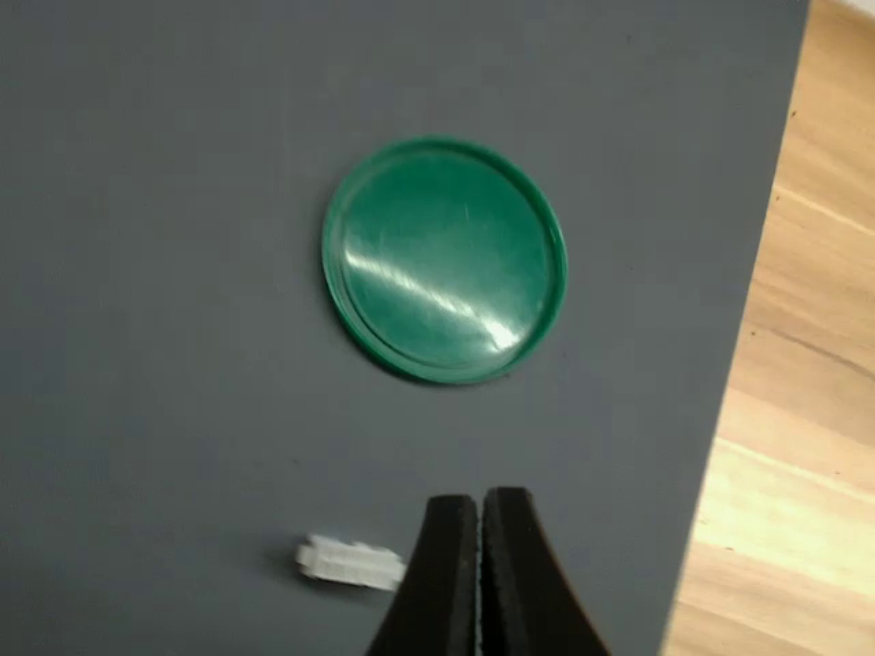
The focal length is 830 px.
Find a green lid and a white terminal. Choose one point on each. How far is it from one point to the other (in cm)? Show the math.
Green lid: at (446, 260), depth ~ 28.4 cm
White terminal: at (349, 563), depth ~ 24.0 cm
Offset across the image ~ 9.5 cm
Depth offset = 28.4 - 24.0 = 4.4 cm
Total distance = sqrt(offset across the image**2 + depth offset**2) = sqrt(9.5**2 + 4.4**2) = 10.5 cm
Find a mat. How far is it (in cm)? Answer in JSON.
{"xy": [164, 274], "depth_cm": 26.1}
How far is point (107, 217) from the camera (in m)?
0.260
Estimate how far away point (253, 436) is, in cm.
25.7
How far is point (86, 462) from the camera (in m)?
0.243
